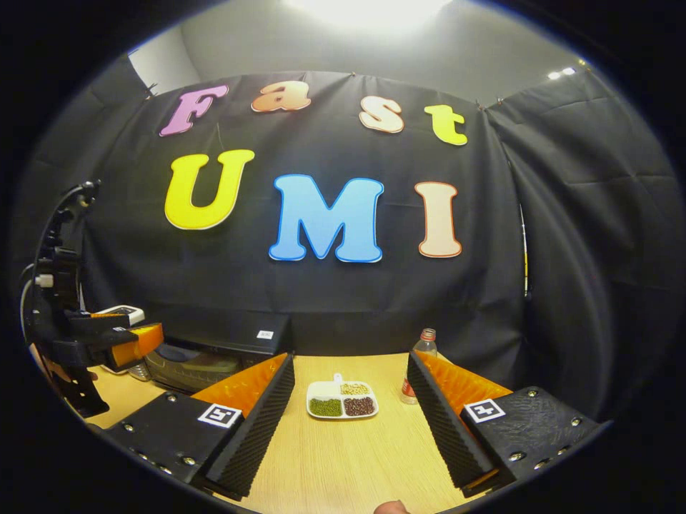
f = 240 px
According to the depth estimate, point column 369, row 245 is six hundred sixty-six millimetres from the camera.
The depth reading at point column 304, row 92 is six hundred fifty-nine millimetres.
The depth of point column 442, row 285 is seven hundred millimetres.
